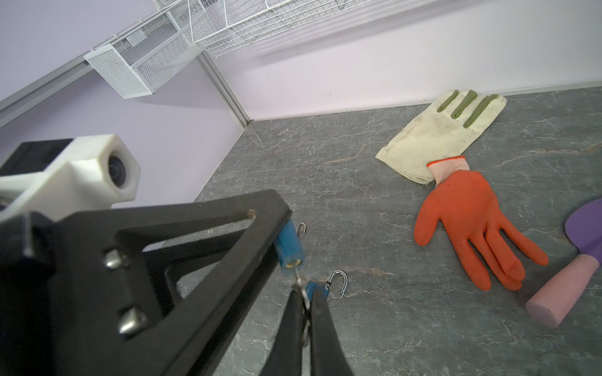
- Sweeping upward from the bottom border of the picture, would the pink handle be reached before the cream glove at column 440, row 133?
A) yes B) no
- A) yes
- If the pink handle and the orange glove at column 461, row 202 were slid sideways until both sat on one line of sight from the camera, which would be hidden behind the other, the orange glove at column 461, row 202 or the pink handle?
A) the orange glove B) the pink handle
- A) the orange glove
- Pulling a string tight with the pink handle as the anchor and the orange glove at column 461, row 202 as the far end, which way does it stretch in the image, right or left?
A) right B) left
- B) left
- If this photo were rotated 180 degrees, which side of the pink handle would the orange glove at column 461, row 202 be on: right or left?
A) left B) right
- B) right
